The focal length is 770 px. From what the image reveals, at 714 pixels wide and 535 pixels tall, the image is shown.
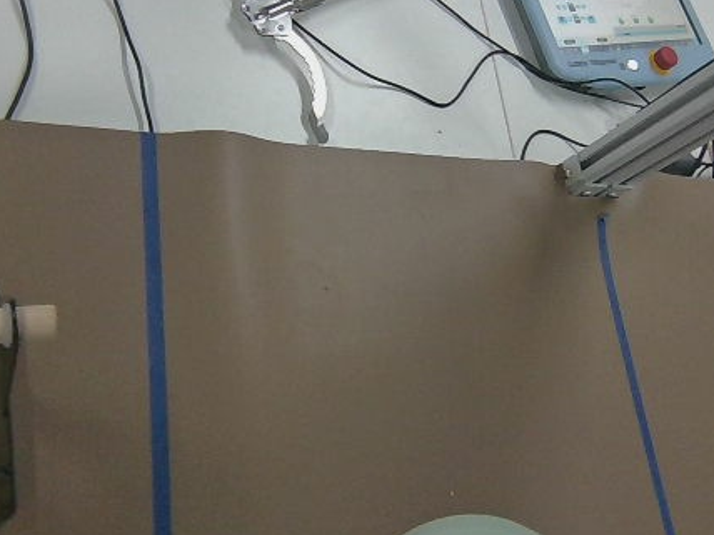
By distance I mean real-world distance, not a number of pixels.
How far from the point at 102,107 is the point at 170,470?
0.320 metres

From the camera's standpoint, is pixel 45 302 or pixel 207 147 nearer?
pixel 45 302

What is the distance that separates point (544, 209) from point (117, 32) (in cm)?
40.4

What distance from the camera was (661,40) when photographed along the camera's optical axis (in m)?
0.959

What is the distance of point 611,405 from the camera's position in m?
0.642

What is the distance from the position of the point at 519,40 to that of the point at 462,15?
3.02 inches

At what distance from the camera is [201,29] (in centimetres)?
71.6

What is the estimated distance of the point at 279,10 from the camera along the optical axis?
73.7cm

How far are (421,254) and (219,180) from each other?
166 millimetres

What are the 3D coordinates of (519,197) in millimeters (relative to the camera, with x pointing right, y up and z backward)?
(143, 62, -671)

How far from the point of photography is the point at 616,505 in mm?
613

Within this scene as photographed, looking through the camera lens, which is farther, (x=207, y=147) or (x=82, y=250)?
(x=207, y=147)

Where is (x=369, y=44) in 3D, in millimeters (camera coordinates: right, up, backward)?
(13, 233, -797)

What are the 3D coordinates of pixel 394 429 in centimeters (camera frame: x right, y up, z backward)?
(2.7, -11.4, -55.5)

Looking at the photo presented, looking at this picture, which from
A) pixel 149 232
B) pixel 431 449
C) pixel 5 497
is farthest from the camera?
pixel 431 449

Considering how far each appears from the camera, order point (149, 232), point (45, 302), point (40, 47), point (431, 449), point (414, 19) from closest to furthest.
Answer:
point (45, 302), point (149, 232), point (431, 449), point (40, 47), point (414, 19)

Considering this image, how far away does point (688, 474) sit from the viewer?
0.654 metres

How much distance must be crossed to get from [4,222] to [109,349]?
0.329 feet

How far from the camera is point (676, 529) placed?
63.0 cm

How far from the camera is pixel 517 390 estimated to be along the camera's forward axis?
0.607 m

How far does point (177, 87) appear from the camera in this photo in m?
0.686

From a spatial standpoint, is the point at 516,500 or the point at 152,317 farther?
the point at 516,500

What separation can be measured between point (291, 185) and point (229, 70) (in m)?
0.191
